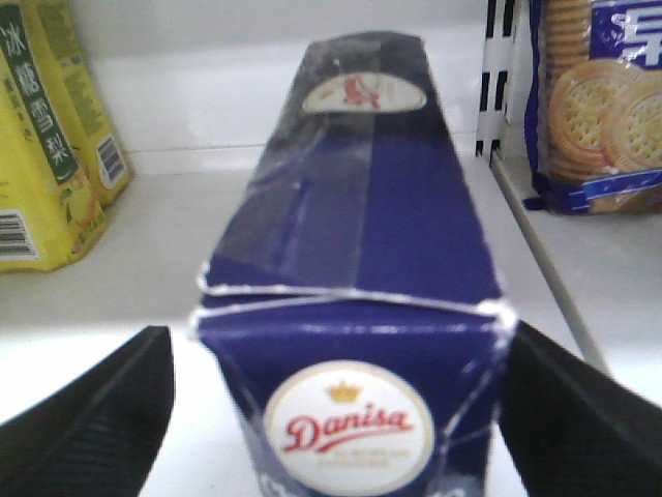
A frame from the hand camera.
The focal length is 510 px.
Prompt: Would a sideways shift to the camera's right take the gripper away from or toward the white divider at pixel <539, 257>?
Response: Toward

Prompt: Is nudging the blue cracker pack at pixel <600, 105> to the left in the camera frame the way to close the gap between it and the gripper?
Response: Yes

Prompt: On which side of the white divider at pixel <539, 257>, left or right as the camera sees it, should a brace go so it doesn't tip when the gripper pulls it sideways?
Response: Left

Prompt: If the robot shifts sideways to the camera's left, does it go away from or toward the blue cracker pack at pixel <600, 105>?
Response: Away from

